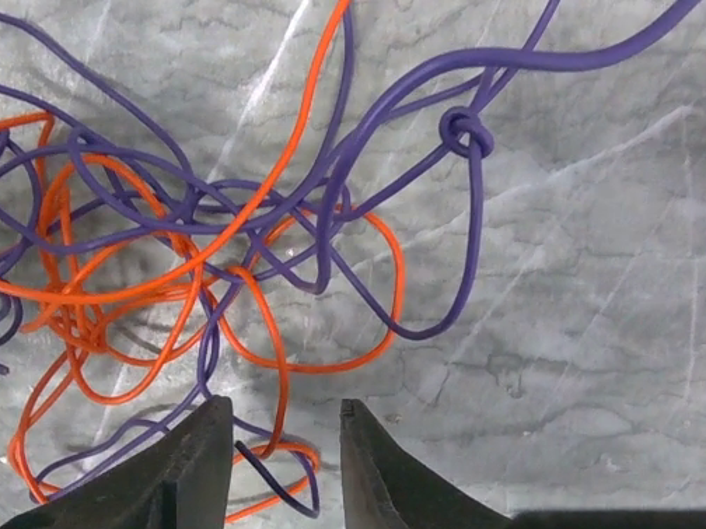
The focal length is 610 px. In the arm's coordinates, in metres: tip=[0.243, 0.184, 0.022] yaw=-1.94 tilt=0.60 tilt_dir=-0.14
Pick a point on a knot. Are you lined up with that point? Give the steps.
Knot: at (462, 140)
Where the gripper would land if lowered vertically: (291, 392)
Offset right in the image ≈ 0.040 m
Offset up in the image ≈ 0.063 m
Image right, in the arm's axes = (cos(yaw), sin(yaw)) = (cos(-1.94), sin(-1.94)) = (-0.361, -0.933)
Image up, in the arm's axes = (-sin(yaw), cos(yaw)) = (0.933, -0.361)
Move = offset right × image right + offset up × image up = 0.040 × (-0.361, -0.933) + 0.063 × (0.933, -0.361) = (0.044, -0.060) m
New position = tip + move = (0.243, 0.184) + (0.044, -0.060) = (0.287, 0.124) m
Distance to move = √(0.044² + (-0.060)²) = 0.074 m
Lined up (within 0.02 m)? 0.074 ≥ 0.02, so no
